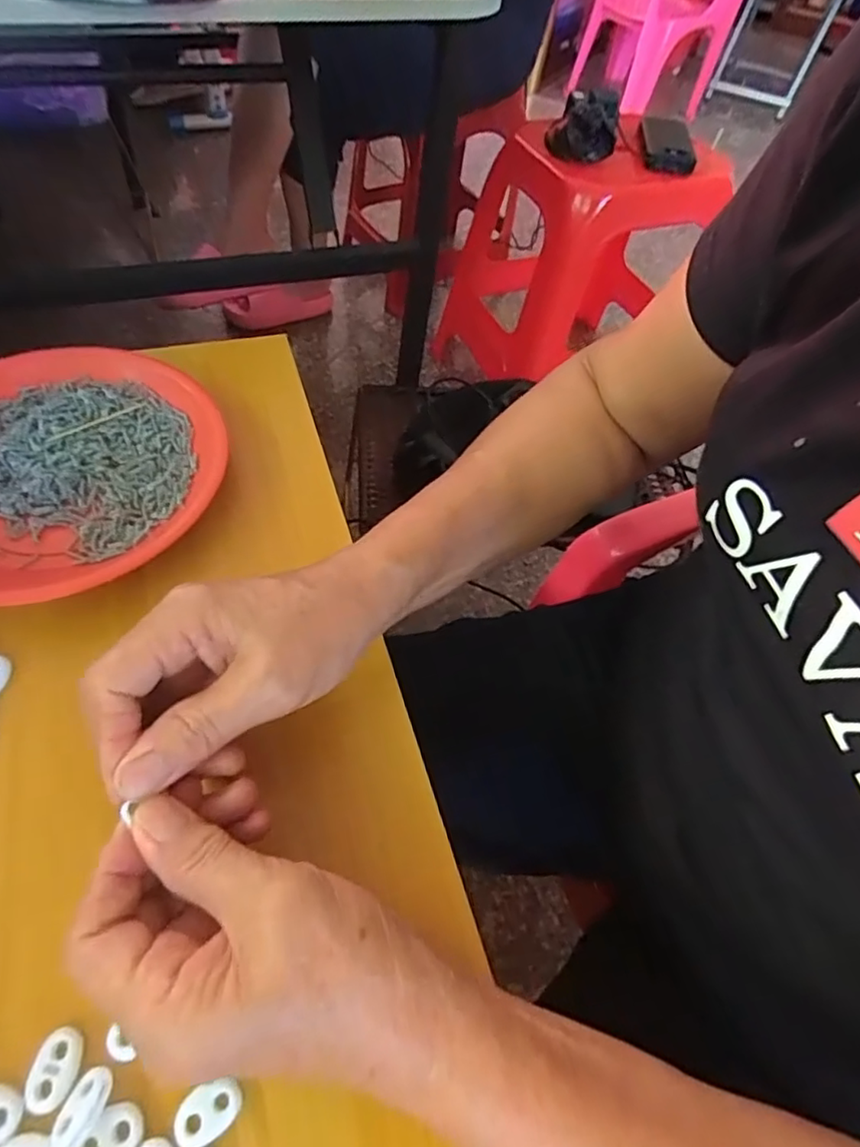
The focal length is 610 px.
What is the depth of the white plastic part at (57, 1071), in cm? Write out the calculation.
Edge pixels: (73, 1027), (35, 1116)
Actual size: about 3.4 cm
Size in the image = sqrt((73 - 35)^2 + (1116 - 1027)^2) = 97 px
Distance = focal length * actual size / size in the image = 610 * 3.4 / 97 = 21.4 cm
